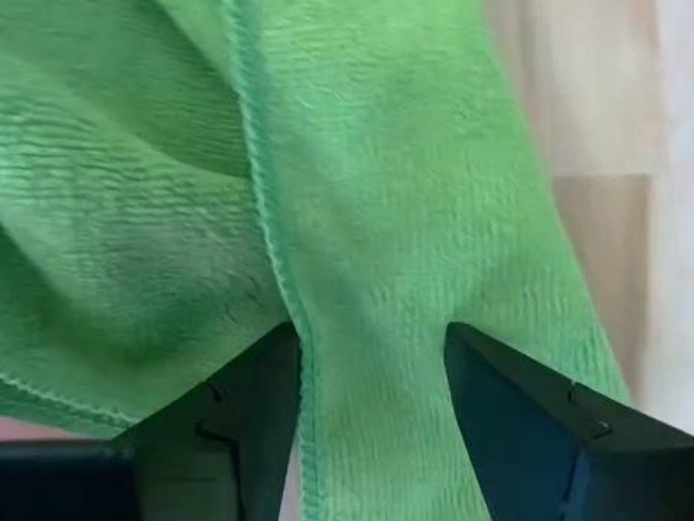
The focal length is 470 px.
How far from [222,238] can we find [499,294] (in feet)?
0.22

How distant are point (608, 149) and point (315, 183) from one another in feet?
0.29

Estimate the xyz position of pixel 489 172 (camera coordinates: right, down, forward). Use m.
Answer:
(0.034, -0.021, 0.114)

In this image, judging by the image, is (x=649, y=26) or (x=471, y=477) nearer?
(x=471, y=477)

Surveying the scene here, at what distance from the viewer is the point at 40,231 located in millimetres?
96

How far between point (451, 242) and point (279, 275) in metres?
0.04

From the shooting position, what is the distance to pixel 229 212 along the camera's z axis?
0.10 m

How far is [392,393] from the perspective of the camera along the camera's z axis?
115 mm

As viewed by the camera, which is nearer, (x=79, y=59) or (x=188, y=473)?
(x=188, y=473)

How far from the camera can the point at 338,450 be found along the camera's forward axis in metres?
0.11

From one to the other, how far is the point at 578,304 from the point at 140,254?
0.338 feet

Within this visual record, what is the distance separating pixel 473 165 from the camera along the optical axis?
0.373 ft

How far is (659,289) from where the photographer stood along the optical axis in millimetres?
138

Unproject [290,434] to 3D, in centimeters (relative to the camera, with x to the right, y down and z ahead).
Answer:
(-1.1, 3.4, 9.3)

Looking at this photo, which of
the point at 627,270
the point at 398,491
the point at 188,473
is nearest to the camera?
the point at 188,473

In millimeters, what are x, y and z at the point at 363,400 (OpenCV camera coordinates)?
(4, 34, 113)

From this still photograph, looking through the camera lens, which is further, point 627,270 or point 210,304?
point 627,270

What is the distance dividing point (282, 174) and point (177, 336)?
0.147 ft

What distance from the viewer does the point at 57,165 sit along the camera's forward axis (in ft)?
0.31

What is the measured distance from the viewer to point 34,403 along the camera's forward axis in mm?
103

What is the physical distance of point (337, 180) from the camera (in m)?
0.11

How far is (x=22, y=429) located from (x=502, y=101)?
0.451 ft

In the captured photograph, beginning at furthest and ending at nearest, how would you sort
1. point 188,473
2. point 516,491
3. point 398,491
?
point 398,491, point 516,491, point 188,473
